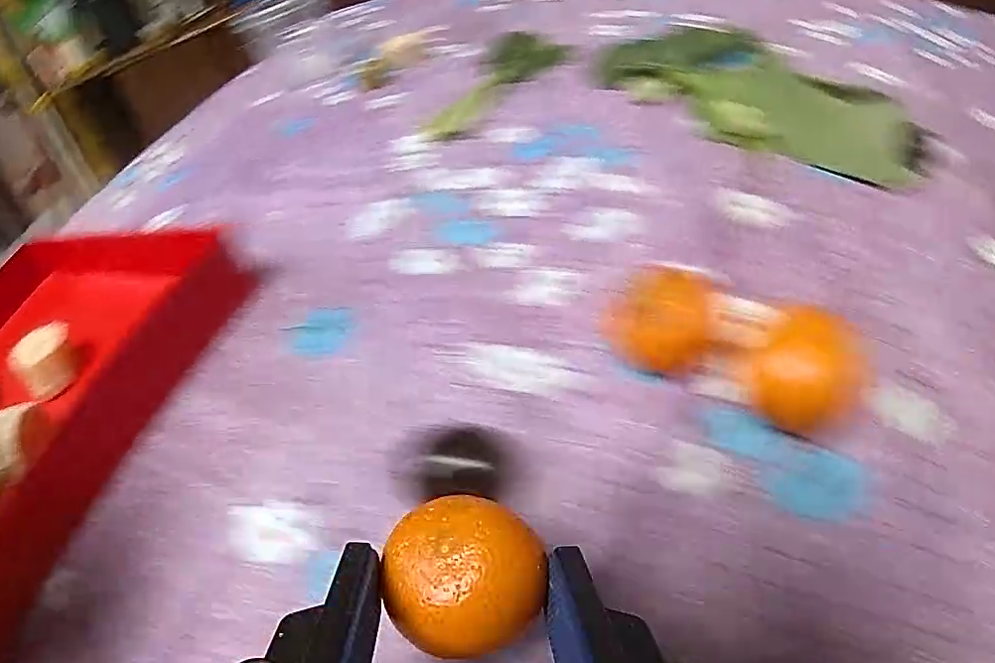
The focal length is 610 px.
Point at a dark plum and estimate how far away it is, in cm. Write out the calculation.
Position in the image: (462, 464)
Edge pixels: (411, 464), (508, 461)
Apparent span = √((508 − 411)² + (464 − 461)²) = 97 px
Physical span ≈ 2.5 cm
Depth = focal length × physical span ÷ apparent span = 610 × 2.5 ÷ 97 = 15.7 cm
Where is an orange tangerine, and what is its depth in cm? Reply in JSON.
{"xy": [464, 578], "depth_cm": 10.8}
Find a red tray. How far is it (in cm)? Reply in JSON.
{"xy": [124, 354], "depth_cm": 20.9}
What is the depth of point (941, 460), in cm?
13.3
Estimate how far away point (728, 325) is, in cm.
18.3
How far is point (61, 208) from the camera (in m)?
1.99
